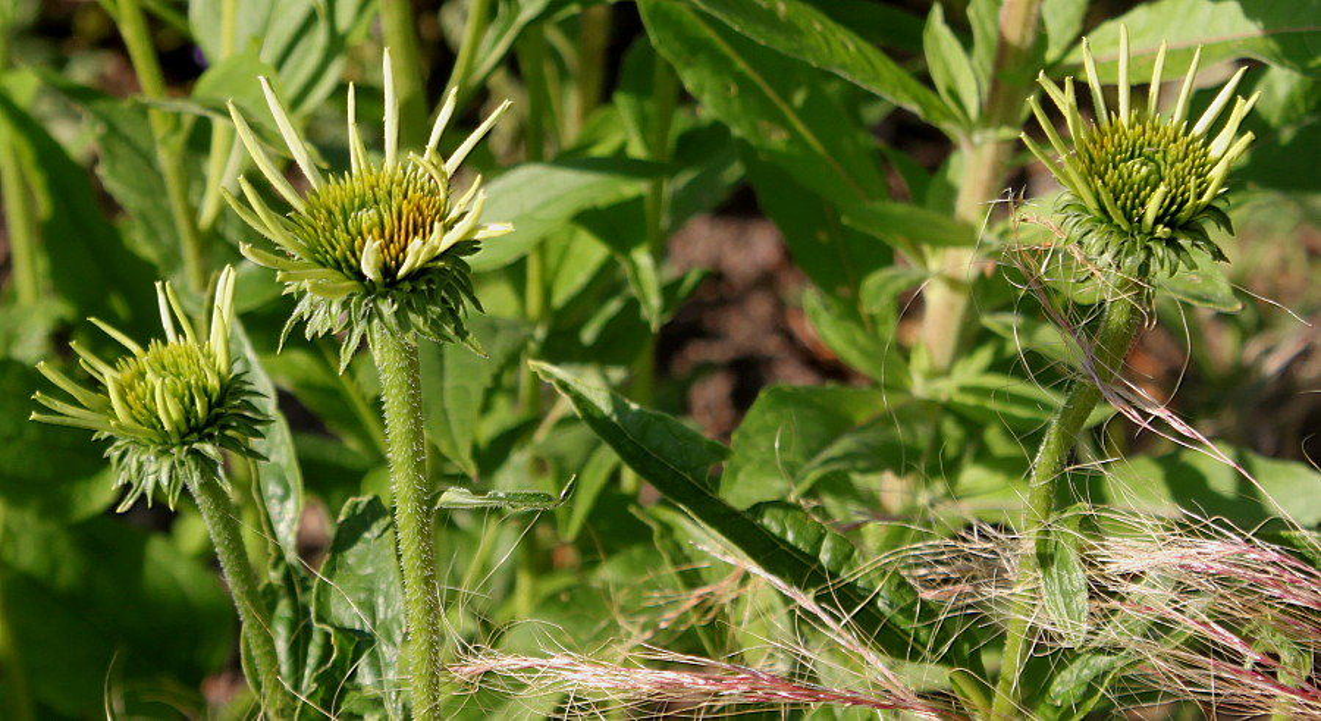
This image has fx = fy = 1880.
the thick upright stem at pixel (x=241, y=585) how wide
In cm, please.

0.5

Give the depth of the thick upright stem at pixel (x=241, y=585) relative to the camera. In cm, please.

36.5

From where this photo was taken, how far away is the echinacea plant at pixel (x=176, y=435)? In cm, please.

34.4

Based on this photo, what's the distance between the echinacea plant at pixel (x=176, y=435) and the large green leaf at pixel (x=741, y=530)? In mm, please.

113

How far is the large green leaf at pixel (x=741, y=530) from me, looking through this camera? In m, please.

0.381

